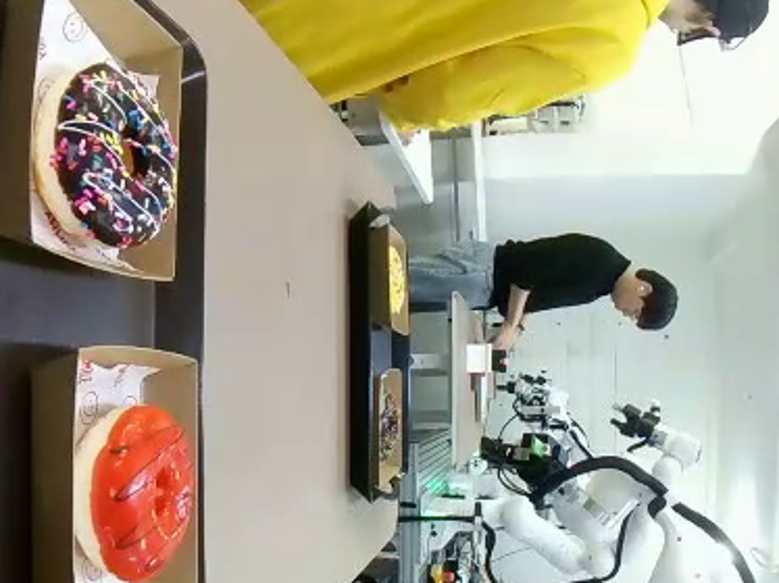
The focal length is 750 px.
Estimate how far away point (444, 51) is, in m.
0.900
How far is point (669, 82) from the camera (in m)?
3.863
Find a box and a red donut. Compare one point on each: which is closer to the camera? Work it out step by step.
Box: at (63, 13), depth ≈ 33.5 cm
Red donut: at (132, 461), depth ≈ 37.4 cm
Compare the depths: 33.5 < 37.4
Answer: box
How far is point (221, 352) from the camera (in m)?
0.571
